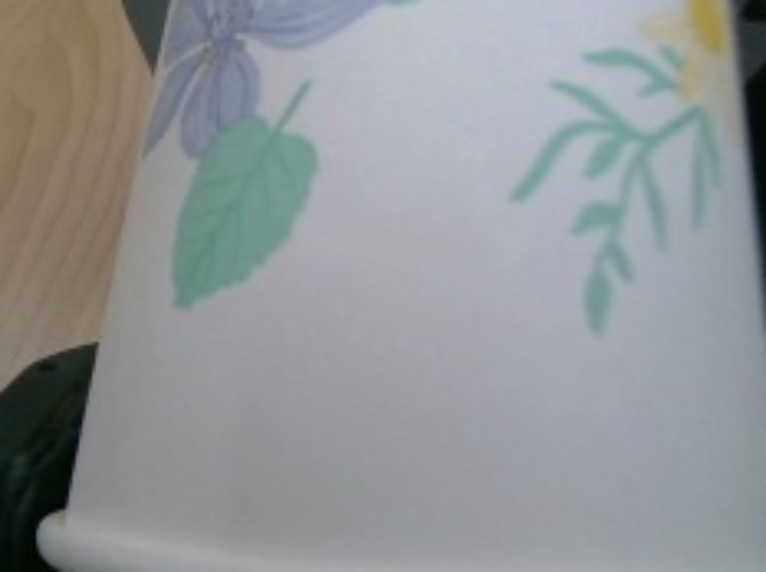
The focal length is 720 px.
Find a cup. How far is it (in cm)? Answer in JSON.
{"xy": [429, 313], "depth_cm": 5.5}
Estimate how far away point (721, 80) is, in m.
0.06
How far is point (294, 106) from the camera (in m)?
0.06
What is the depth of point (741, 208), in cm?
6.3
